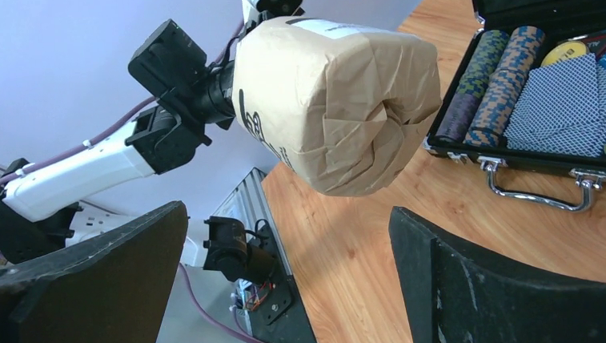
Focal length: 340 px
closer to camera: the surface at (66,28) or the surface at (599,23)? Tell me briefly. Answer: It's the surface at (599,23).
If you measured straight from the surface at (246,143) to the surface at (66,28) with a ruler, what would you get? Tell me briefly. Answer: Somewhere around 0.420 m.
How much farther than the surface at (180,243) is the surface at (486,127) from the camera? Tell me briefly. Answer: My estimate is 0.272 m.
what is distance of the surface at (246,143) to the camera
Tell me briefly. Answer: About 0.848 m.
